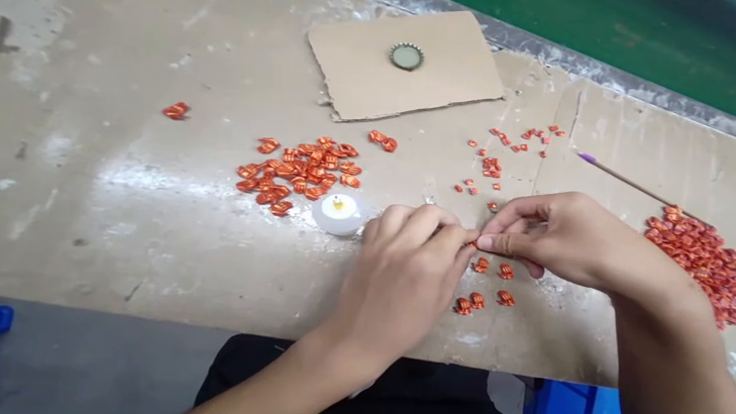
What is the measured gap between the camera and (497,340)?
0.258 meters

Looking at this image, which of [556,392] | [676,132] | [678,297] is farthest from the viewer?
[556,392]

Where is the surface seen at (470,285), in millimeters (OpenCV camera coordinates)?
(91, 92, 266)

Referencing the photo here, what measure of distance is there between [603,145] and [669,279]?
0.220m

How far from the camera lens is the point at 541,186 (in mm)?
287

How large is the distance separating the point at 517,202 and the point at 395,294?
0.456 feet

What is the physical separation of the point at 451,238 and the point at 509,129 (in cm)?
17.1

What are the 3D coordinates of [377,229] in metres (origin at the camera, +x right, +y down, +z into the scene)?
(0.009, 0.023, 0.244)

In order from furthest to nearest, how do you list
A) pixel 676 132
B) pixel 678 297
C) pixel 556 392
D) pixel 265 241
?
pixel 556 392
pixel 676 132
pixel 265 241
pixel 678 297

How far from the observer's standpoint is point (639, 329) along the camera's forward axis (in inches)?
6.81

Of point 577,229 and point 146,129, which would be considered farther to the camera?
point 146,129

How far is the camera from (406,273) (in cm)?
19.9

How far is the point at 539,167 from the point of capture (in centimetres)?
29.0

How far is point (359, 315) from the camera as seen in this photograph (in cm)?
20.5

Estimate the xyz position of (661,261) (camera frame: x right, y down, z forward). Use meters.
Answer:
(0.180, 0.044, 0.164)

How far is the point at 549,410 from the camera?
43.1 cm

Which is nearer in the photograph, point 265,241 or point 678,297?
point 678,297

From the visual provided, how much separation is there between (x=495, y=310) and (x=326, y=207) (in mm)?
196

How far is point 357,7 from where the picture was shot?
0.308 metres

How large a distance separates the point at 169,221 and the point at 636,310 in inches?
13.11

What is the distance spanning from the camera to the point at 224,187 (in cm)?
26.9

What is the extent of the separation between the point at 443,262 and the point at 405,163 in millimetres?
131

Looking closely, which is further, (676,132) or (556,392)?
(556,392)
